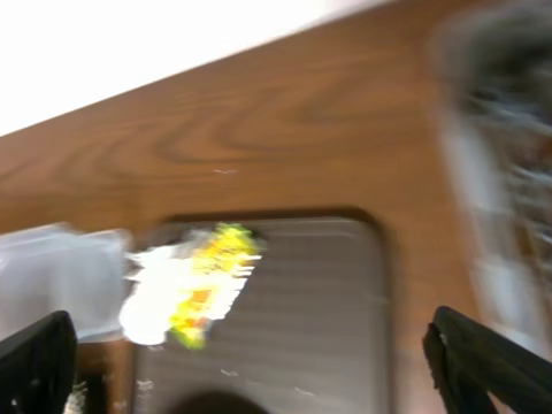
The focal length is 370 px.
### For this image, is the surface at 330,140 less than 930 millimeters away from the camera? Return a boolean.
true

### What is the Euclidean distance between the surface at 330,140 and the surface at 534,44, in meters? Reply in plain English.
Going straight from the surface at 330,140 to the surface at 534,44 covers 0.178 meters.

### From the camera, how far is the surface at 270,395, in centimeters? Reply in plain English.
Measured from the camera, the surface at 270,395 is 36.9 centimeters away.

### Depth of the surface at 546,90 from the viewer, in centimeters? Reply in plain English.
The surface at 546,90 appears at a camera distance of 31.6 centimeters.

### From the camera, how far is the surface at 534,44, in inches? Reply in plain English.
Measured from the camera, the surface at 534,44 is 11.9 inches away.

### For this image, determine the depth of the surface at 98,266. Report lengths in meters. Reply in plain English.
In camera coordinates, the surface at 98,266 has a depth of 0.489 meters.

